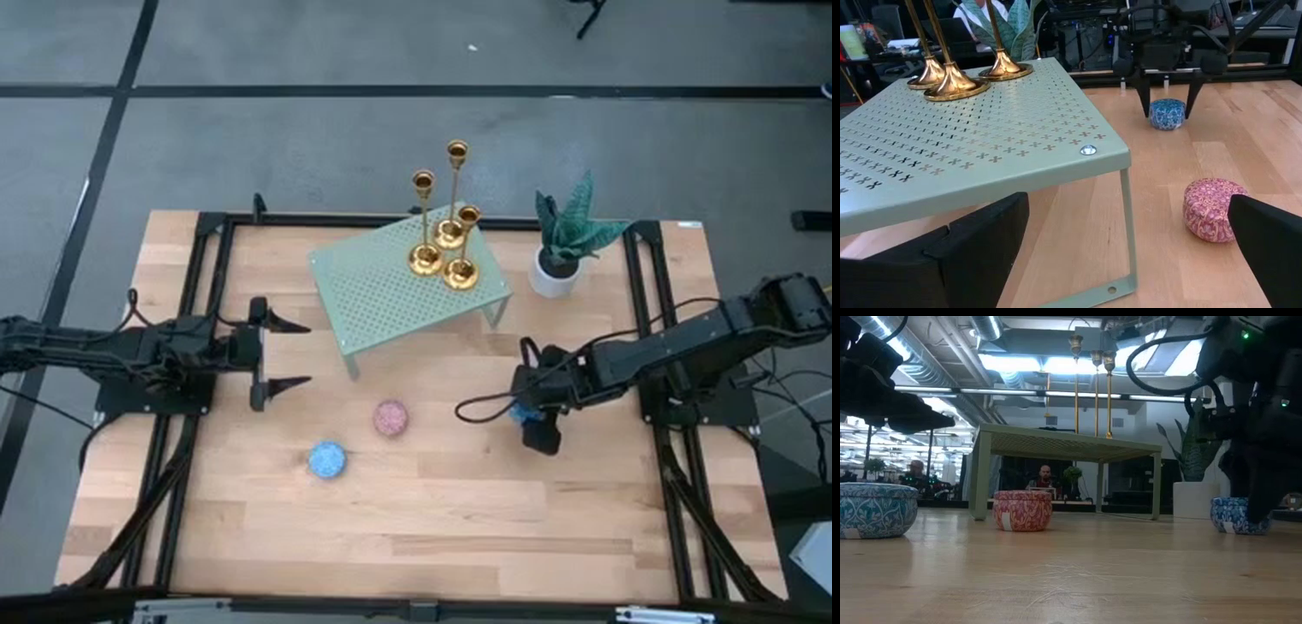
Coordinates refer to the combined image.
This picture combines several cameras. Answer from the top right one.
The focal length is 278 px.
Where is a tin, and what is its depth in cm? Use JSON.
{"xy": [1168, 113], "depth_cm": 48.4}
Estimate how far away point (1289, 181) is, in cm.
34.6
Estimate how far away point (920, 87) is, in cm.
32.2
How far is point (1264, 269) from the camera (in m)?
0.085
